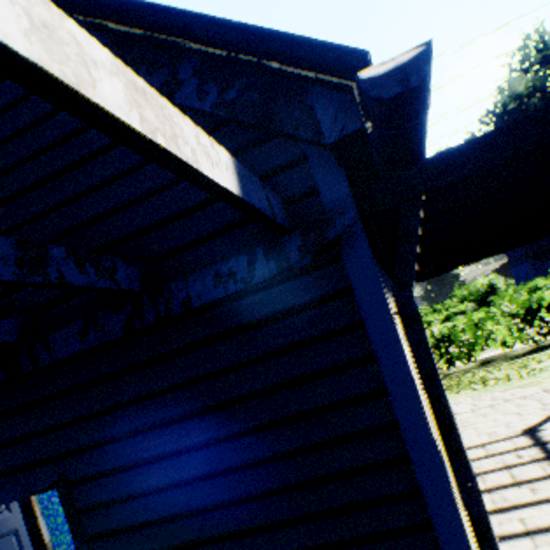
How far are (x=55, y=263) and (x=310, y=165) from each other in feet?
4.20

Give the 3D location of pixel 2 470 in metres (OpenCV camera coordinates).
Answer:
(-1.64, 1.17, 3.10)

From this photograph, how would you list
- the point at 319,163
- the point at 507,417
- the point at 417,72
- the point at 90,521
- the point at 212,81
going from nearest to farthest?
1. the point at 417,72
2. the point at 212,81
3. the point at 319,163
4. the point at 90,521
5. the point at 507,417

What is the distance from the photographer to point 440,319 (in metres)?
36.9

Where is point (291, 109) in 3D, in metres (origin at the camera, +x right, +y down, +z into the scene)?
(0.05, -0.65, 2.41)

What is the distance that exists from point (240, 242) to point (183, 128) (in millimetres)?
1343

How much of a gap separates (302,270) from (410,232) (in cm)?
77

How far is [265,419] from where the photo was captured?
109 inches

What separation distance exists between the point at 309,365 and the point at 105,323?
1.11m

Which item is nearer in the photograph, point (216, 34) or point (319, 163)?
point (216, 34)

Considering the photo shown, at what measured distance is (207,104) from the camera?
2495 millimetres

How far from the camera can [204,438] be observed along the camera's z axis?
2827 millimetres

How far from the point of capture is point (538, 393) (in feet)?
40.1

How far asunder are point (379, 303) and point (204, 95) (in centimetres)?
120

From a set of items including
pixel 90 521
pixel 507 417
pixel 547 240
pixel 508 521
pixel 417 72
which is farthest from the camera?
pixel 547 240

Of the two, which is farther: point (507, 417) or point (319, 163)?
point (507, 417)

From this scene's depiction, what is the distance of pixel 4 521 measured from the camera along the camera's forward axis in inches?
249

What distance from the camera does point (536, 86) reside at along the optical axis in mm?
74917

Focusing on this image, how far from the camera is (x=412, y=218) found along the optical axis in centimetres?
321

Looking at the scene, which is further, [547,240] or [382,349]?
[547,240]

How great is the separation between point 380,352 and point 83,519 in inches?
75.5

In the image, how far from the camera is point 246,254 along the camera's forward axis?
278 centimetres

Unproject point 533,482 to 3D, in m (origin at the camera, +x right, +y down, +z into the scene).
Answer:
(3.21, 2.62, 6.98)
